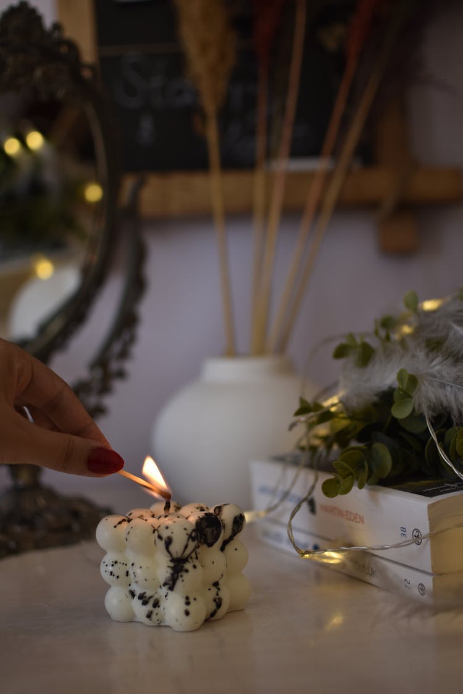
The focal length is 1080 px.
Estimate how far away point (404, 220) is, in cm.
89.3
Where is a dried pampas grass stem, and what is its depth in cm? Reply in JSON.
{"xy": [341, 173], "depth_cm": 83.9}
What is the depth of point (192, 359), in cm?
90.6
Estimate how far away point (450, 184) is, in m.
0.883
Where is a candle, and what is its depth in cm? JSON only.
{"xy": [174, 564], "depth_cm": 51.1}
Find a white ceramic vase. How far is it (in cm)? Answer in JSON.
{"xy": [226, 427], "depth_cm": 70.7}
